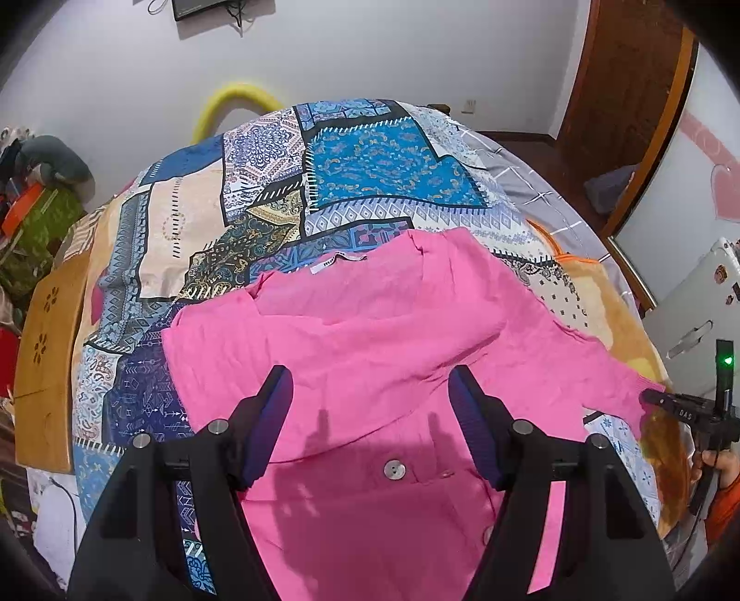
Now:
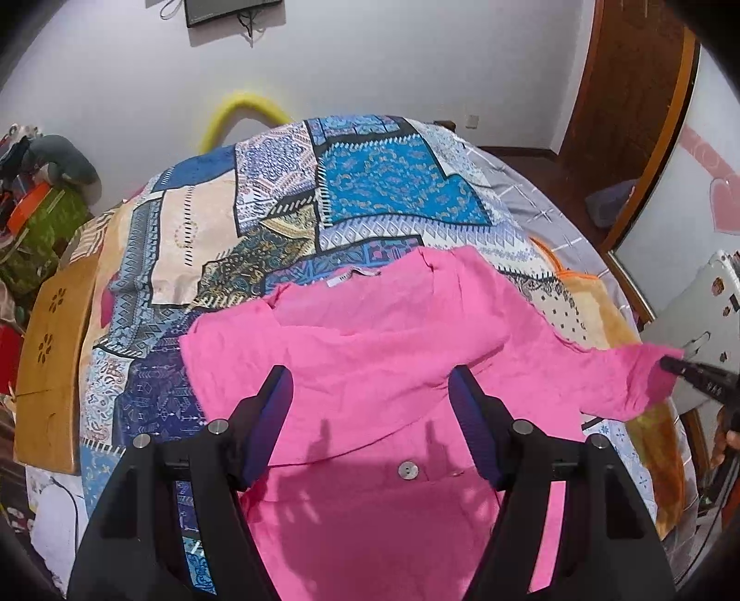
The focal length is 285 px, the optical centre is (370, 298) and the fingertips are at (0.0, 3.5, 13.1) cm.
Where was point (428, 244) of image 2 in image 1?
[418, 226]
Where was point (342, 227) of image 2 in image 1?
[328, 211]
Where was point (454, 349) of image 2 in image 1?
[445, 337]
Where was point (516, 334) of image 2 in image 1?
[513, 319]
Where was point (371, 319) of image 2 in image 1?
[356, 305]
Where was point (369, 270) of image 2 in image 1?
[355, 255]
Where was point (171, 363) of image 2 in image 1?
[156, 358]
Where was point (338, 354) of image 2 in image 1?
[322, 345]
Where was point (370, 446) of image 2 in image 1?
[354, 442]
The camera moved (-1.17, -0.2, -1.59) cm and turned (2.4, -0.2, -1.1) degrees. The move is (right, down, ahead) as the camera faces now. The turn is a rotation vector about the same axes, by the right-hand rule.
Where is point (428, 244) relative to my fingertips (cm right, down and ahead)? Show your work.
Same point in image 1: (418, 226)
Lens distortion: small
Without the rotation = (418, 226) rotated by (-2.4, 0.2, 1.1) degrees = (420, 239)
Shift in x = 420 - 428 = -8 px, too small to triangulate
Depth ≈ 34.2 cm
Right of the camera ≈ 7.1 cm
Down from the camera ≈ -6.7 cm
From the fingertips = (right, down, depth) - fingertips = (7.1, -6.7, 34.2) - (0.0, 3.5, 13.1) = (7.1, -10.2, 21.1) cm
If I closed now, would that point be between the fingertips? no
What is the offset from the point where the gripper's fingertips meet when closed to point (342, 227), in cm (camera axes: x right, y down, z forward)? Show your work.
Same point in image 1: (328, 211)
Lens distortion: small
Without the rotation = (328, 211) rotated by (-2.4, 0.2, 1.1) degrees = (331, 223)
Shift in x = 331 - 342 = -11 px
Pixels from centre = 331 - 370 = -39 px
Depth = (focal length · move right - pixels from centre · move ahead) / shift = (285 · (-1.17) - (-39) · (-1.59)) / (-11) = (-333.45 - 62.01) / (-11) = -395.46 / (-11) = 36.0 cm
Right of the camera ≈ -3.7 cm
Down from the camera ≈ -9.2 cm
From the fingertips = (right, down, depth) - fingertips = (-3.7, -9.2, 36.0) - (0.0, 3.5, 13.1) = (-3.7, -12.7, 22.9) cm
If I closed now, would that point be between the fingertips? no
